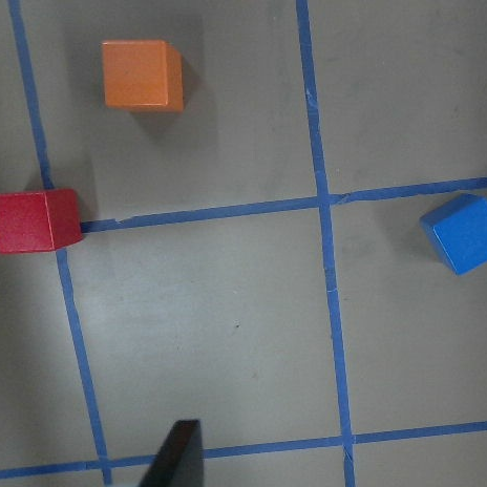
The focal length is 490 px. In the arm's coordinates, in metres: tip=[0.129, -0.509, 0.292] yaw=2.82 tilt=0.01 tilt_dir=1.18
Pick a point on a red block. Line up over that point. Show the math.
Red block: at (39, 220)
Going straight down, the gripper lands at: (324, 274)
Gap right in the image ≈ -0.231 m
Gap up in the image ≈ 0.059 m
Image right, in the arm's axes = (cos(yaw), sin(yaw)) = (cos(2.82), sin(2.82)) = (-0.949, 0.316)
Image up, in the arm's axes = (-sin(yaw), cos(yaw)) = (-0.316, -0.949)
Move = gap right · image right + gap up · image up = -0.231 · (-0.949, 0.316) + 0.059 · (-0.316, -0.949) = (0.201, -0.129) m
New position = tip + move = (0.129, -0.509) + (0.201, -0.129) = (0.330, -0.638) m
Distance to move = √(0.201² + (-0.129)²) = 0.239 m
Lined up before the move (within 0.02 m)? 0.239 ≥ 0.02, so no
